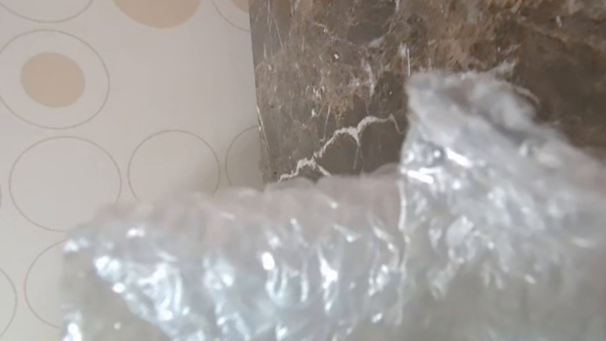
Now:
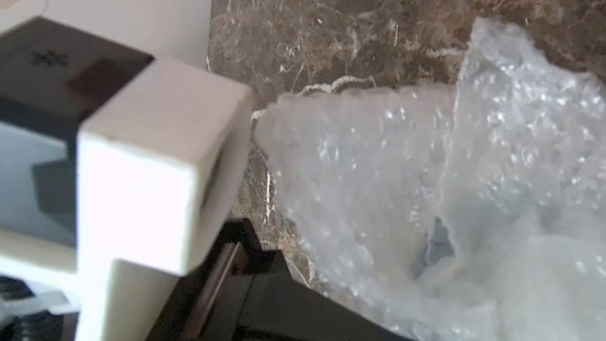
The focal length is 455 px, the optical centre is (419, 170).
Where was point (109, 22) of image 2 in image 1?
[165, 92]
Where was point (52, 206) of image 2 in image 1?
moved
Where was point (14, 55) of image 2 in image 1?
moved
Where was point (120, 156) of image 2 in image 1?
moved
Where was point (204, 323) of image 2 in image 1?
moved
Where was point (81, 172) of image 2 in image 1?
out of view
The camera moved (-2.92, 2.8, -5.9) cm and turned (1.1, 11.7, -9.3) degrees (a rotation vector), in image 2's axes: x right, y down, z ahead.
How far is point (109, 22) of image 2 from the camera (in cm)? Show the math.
In image 1: (165, 92)
Lens distortion: small, but non-square pixels can throw off triangulation
Depth by eye ≈ 56.0 cm
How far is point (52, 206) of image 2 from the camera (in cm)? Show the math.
In image 1: it moved, so can't triangulate
Depth by eye ≈ 8.0 cm
